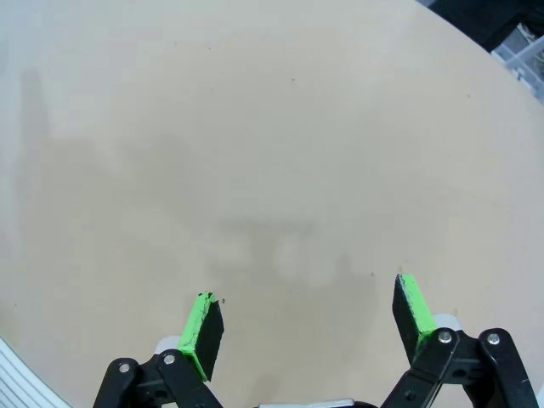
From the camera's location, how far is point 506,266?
26.5 centimetres

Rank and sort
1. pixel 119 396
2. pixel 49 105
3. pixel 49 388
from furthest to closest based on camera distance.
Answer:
pixel 49 105
pixel 49 388
pixel 119 396

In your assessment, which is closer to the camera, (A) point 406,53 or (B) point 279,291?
(B) point 279,291

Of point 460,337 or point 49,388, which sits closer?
point 460,337

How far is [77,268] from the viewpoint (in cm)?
24.1

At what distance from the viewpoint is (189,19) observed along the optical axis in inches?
11.04

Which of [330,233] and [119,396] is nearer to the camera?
[119,396]

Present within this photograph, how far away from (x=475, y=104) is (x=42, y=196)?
0.476 m

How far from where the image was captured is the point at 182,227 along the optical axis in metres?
0.252

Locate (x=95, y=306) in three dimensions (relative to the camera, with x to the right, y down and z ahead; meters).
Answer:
(-0.159, 0.086, 0.237)

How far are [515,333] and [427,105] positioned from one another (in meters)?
0.276

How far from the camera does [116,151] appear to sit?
257 mm

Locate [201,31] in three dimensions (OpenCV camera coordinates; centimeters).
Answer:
(-7.5, -18.6, 27.9)

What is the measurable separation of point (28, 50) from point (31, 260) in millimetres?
264

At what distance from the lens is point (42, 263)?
238 mm

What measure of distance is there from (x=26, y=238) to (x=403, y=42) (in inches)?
17.83

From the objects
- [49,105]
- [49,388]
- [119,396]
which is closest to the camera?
[119,396]

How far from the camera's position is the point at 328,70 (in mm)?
282

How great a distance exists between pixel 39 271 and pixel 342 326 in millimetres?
289

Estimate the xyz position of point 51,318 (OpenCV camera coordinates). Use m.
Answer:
(-0.213, 0.103, 0.232)

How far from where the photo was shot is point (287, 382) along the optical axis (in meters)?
0.240

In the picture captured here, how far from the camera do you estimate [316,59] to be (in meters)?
0.283
